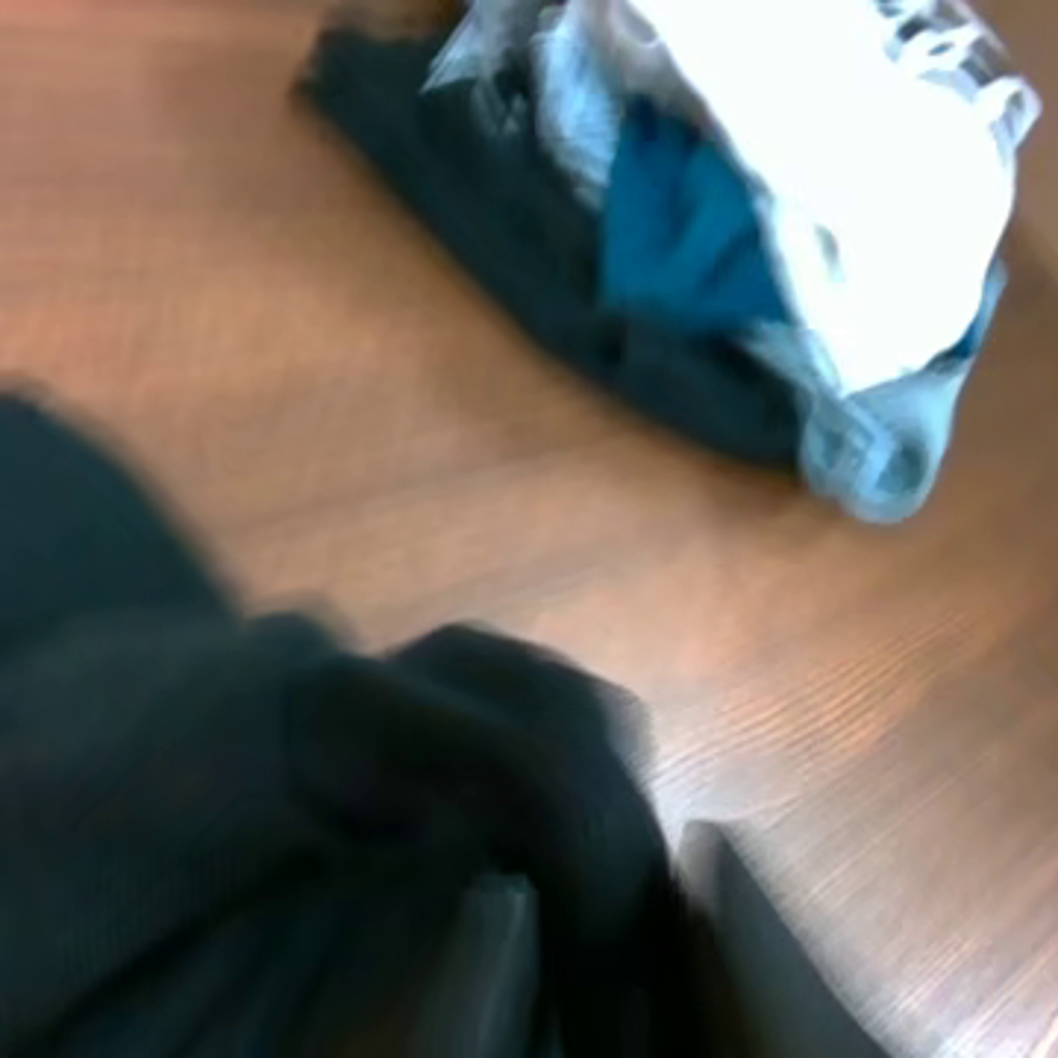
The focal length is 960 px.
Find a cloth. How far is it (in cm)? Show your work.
Pixel: (689, 280)
Edge pixels: (693, 127), (693, 330)
Apparent span = 330 - 127 = 203 px
Real span ~ 6.9 cm
Distance from the camera = focal length * real span / apparent span = 960 * 6.9 / 203 = 32.6 cm
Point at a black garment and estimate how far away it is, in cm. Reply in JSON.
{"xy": [480, 186], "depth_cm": 37.2}
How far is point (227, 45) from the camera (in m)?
0.37
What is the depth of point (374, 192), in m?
0.37
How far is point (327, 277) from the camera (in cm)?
34.1
